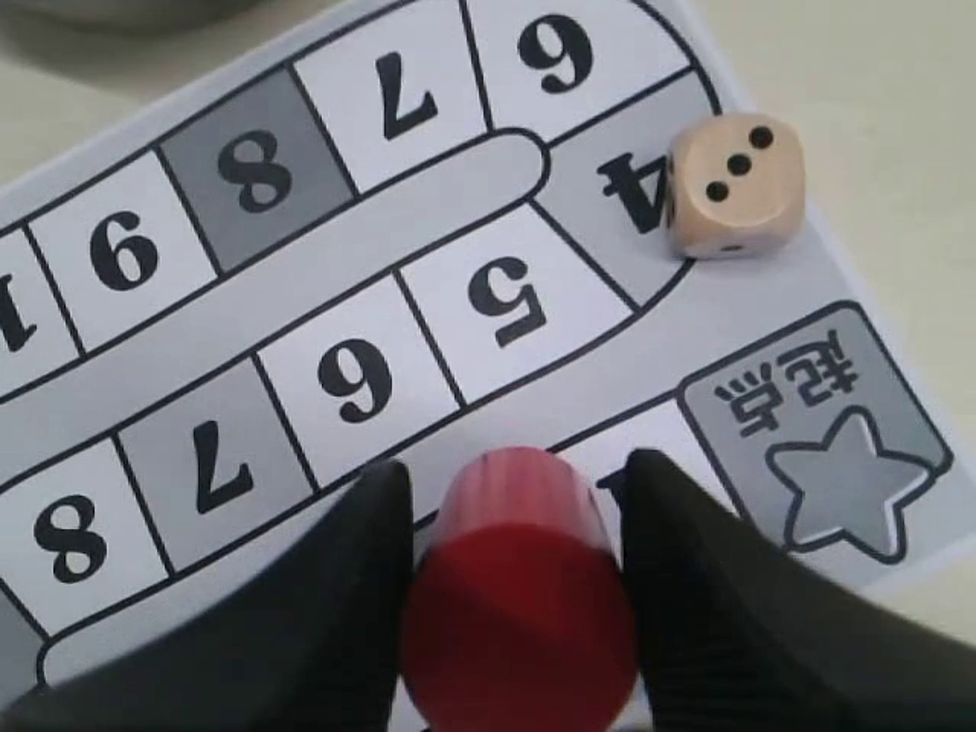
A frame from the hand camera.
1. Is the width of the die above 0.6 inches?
yes
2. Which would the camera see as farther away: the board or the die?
the board
